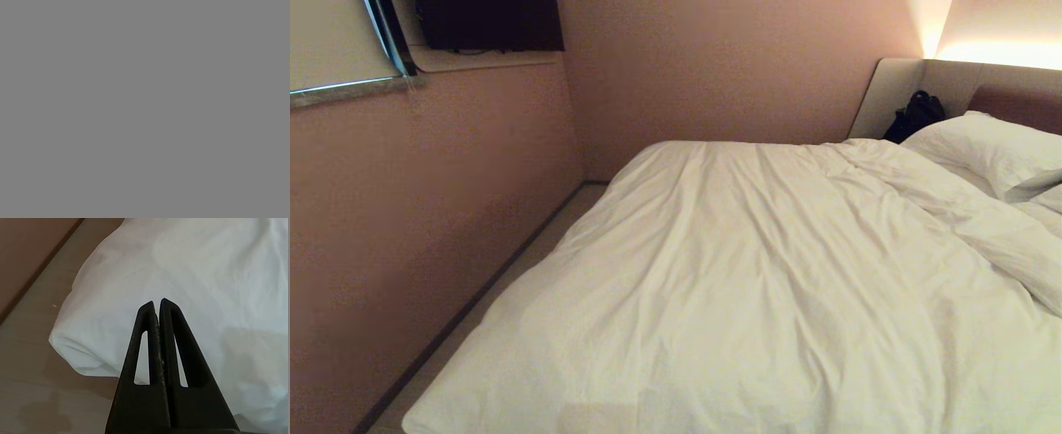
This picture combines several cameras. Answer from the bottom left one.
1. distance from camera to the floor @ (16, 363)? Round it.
41 inches
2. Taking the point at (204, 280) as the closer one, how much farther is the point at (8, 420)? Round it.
18 inches
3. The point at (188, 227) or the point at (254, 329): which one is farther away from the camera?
the point at (188, 227)
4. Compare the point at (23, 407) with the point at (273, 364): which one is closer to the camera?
the point at (273, 364)
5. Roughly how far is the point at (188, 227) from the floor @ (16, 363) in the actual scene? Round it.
35 inches
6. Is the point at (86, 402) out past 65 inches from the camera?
no
